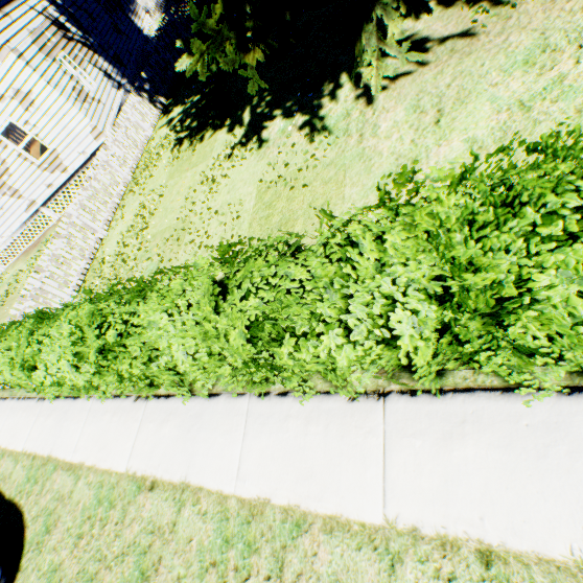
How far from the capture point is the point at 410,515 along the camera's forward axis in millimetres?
2831

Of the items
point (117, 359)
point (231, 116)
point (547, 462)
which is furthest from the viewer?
point (231, 116)

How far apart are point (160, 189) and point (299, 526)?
9.51 meters

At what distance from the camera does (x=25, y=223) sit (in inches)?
613

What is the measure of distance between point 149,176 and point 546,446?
11.8 metres

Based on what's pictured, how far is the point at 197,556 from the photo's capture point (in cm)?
364

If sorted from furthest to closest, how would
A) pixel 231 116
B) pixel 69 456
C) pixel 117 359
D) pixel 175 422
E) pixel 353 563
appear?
pixel 231 116
pixel 69 456
pixel 175 422
pixel 117 359
pixel 353 563

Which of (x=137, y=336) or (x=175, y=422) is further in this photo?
(x=175, y=422)

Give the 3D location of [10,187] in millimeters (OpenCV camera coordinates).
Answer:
(-12202, -4487, 14147)

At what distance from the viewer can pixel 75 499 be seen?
5217mm

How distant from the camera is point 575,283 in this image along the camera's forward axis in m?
1.56

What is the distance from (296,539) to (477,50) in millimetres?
7006

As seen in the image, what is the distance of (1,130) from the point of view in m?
12.5

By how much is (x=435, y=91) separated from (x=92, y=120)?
1314 centimetres

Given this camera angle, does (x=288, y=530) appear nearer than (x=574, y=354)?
No

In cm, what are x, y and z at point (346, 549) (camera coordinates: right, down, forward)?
(49, 232, 294)

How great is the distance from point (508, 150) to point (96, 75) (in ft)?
61.0

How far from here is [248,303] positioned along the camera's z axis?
266 cm

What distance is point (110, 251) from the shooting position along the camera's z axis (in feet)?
32.5

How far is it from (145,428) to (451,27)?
27.5ft

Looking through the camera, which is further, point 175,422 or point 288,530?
point 175,422

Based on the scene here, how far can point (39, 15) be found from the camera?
44.1 feet

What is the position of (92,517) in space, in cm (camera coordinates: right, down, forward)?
(-303, 345, 482)
